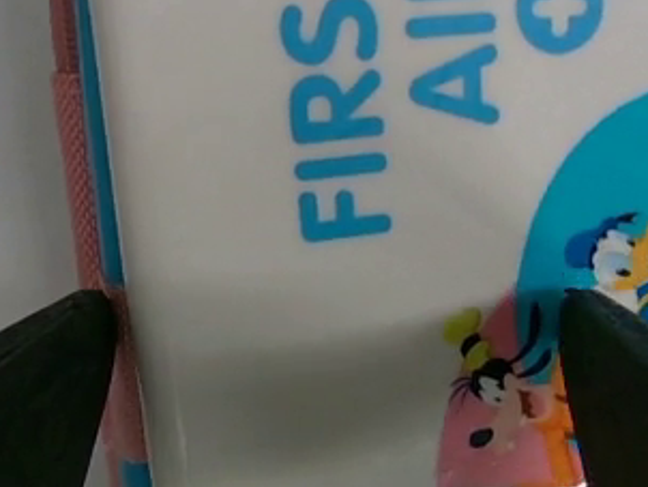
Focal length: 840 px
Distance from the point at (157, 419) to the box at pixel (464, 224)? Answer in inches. 2.3
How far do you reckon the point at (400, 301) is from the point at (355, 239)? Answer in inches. 0.5
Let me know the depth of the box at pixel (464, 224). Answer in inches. 5.4
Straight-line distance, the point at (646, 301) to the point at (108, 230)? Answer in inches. 3.6
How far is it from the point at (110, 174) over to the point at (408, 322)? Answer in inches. 2.1
